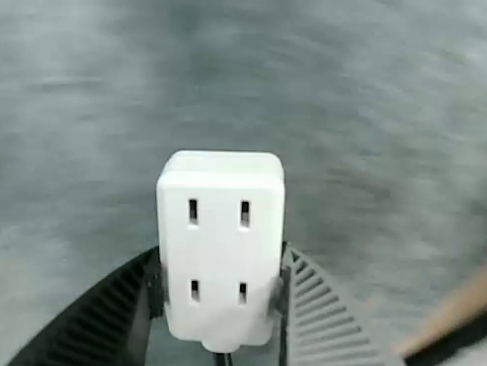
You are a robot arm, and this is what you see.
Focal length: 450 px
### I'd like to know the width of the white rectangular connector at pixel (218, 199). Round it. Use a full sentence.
The width across the white rectangular connector at pixel (218, 199) works out to 0.03 meters.

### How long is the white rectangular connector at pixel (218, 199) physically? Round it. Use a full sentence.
From one end to the other, the white rectangular connector at pixel (218, 199) is roughly 0.06 meters.

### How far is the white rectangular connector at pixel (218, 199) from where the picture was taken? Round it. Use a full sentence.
Measured from the camera, the white rectangular connector at pixel (218, 199) is 0.11 meters away.

